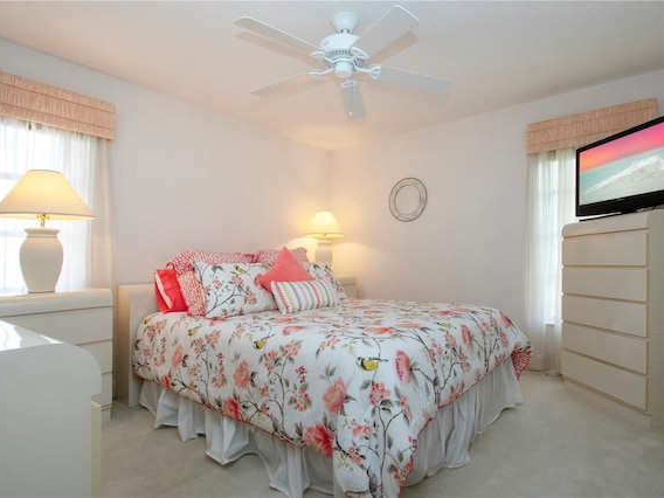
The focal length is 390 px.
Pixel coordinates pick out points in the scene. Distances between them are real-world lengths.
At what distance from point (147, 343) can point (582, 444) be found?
8.61 ft

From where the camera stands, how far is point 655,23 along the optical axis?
7.40 ft

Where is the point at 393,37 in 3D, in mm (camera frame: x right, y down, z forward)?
(299, -1024, 1878)

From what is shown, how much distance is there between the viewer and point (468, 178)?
151 inches

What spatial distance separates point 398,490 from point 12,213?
2.44 meters

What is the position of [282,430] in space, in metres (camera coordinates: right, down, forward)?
(-0.21, 0.77, 1.66)

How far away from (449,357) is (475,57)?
2055 mm

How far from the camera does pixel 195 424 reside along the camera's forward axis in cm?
223

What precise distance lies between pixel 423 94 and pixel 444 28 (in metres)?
0.96

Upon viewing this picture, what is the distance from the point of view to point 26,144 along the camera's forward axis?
2.63 meters

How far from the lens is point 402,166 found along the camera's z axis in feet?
14.1

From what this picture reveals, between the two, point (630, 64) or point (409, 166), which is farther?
point (409, 166)

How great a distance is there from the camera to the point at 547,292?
11.0 feet

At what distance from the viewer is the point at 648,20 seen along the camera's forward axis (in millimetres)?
2221

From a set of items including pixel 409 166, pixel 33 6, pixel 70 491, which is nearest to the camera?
pixel 70 491

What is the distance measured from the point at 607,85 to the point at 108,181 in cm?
396

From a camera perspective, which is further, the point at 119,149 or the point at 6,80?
the point at 119,149

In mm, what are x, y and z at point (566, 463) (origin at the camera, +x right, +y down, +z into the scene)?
(1142, 1044, 1858)

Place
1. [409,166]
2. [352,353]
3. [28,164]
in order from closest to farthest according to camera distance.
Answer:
[352,353]
[28,164]
[409,166]

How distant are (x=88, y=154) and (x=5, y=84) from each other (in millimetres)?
591

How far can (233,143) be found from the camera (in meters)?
3.83

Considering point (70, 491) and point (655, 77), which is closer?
point (70, 491)

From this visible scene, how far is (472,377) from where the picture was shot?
1.99 meters
